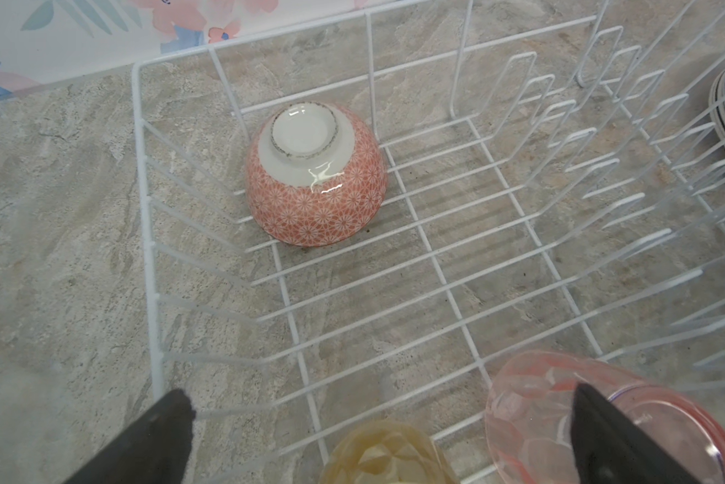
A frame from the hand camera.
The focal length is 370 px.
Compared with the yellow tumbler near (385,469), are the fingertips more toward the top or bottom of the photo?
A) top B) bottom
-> A) top
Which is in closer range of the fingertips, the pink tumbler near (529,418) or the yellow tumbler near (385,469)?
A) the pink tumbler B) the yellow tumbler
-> B) the yellow tumbler
